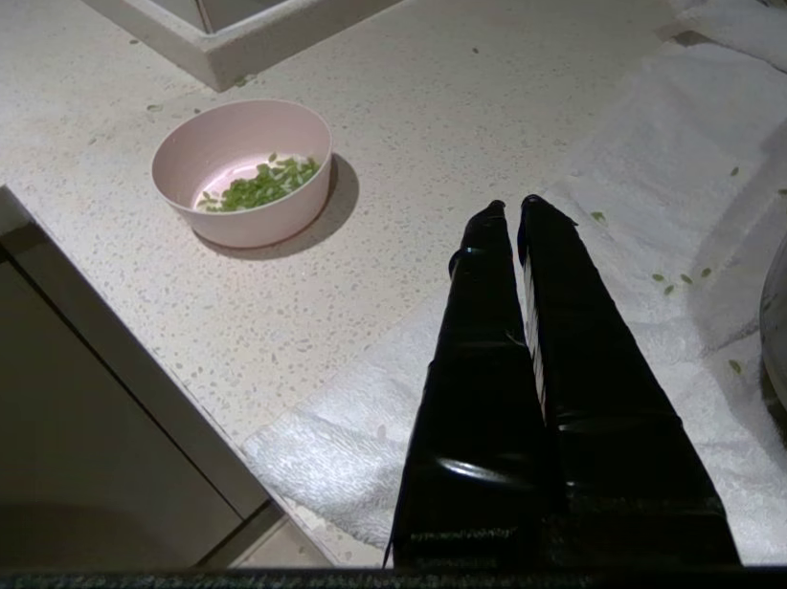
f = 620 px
Compared to 8 inches, is the small pink bowl located at (214, 150) wider? True or false? Answer: false
please estimate depth for the white towel located at (695, 169)
I need it in inches. Answer: approx. 17.8 inches
Depth to the small pink bowl located at (214, 150), please. I need it in inches. Answer: approx. 17.9 inches
